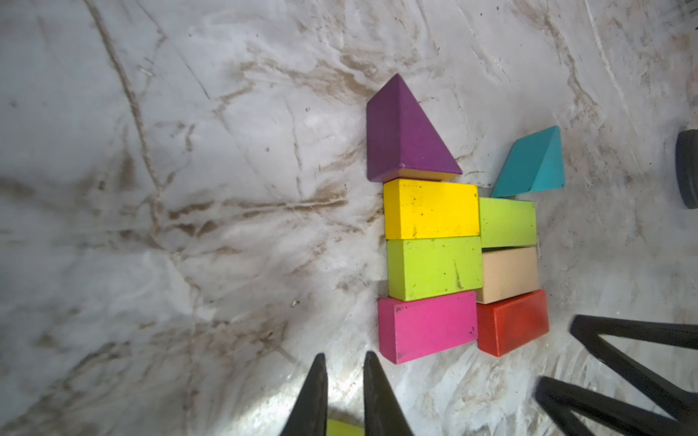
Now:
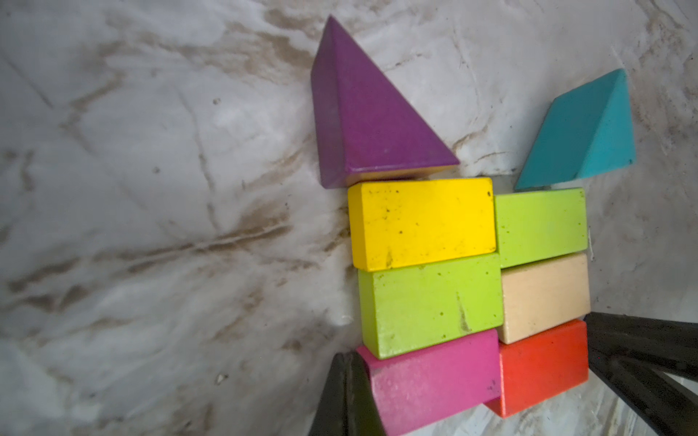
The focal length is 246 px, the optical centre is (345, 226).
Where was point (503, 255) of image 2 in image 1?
[483, 238]
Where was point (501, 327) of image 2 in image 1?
[481, 289]
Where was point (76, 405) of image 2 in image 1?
[200, 307]
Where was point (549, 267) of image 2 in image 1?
[512, 253]
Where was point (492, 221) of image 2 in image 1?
[477, 214]
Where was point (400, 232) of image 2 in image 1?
[421, 214]
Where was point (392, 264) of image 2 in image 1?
[416, 235]
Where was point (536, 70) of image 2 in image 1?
[505, 119]
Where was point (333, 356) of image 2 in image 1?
[368, 299]
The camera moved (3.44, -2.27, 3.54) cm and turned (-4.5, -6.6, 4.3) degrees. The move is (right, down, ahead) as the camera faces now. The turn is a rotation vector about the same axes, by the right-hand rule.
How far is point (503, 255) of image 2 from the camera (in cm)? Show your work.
In image 1: (483, 238)
Lens distortion: small
Without the rotation = (483, 238) rotated by (4.5, 6.6, -4.3) degrees = (523, 207)
Parallax in y = 207 - 255 = -48 px
Pixels from centre = 207 - 226 = -19 px
Depth = (focal length · move down - pixels from centre · move ahead) / parallax = (246 · (-2.27) - (-19) · 3.54) / (-48) = (-558.42 - (-67.26)) / (-48) = -491.16 / (-48) = 10.2 cm
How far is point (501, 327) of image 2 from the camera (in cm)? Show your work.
In image 1: (481, 289)
Lens distortion: small
Without the rotation = (481, 289) rotated by (4.5, 6.6, -4.3) degrees = (522, 261)
Parallax in y = 261 - 327 = -66 px
Pixels from centre = 261 - 226 = 35 px
Depth = (focal length · move down - pixels from centre · move ahead) / parallax = (246 · (-2.27) - 35 · 3.54) / (-66) = (-558.42 - 123.9) / (-66) = -682.32 / (-66) = 10.3 cm
